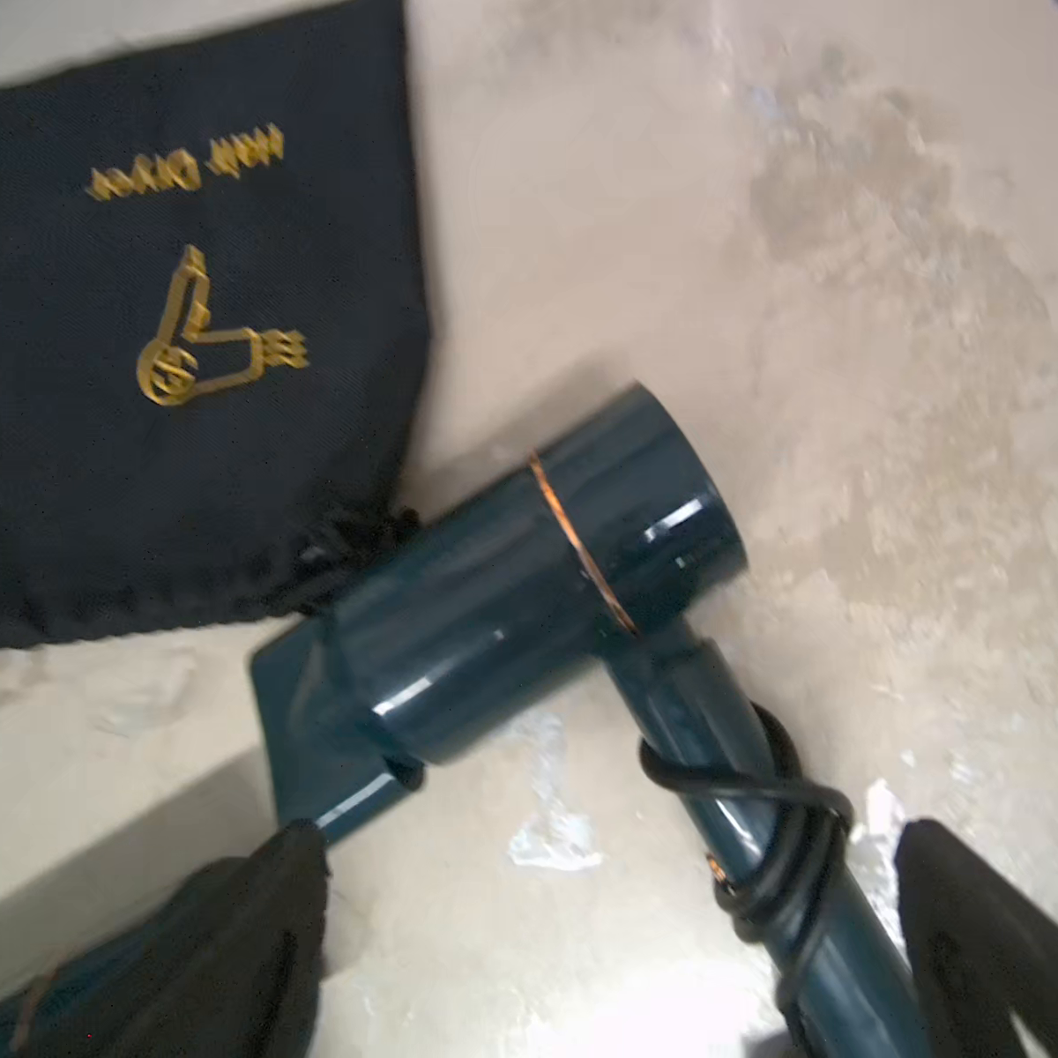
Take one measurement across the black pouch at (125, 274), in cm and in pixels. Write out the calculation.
Actual size ≈ 26.1 cm
Edges: (108, 60), (154, 629)
Size in the image = √((154 − 108)² + (629 − 60)²) = 571 px
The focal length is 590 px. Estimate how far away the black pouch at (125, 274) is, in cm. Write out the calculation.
Distance from the camera = focal length × actual size / size in the image = 590 × 26.1 / 571 = 27.0 cm
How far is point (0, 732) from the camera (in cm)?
24.7
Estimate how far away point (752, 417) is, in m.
0.240
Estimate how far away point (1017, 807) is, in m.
0.209
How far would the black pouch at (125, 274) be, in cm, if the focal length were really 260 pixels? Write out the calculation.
Distance from the camera = focal length × actual size / size in the image = 260 × 26.1 / 571 = 11.9 cm
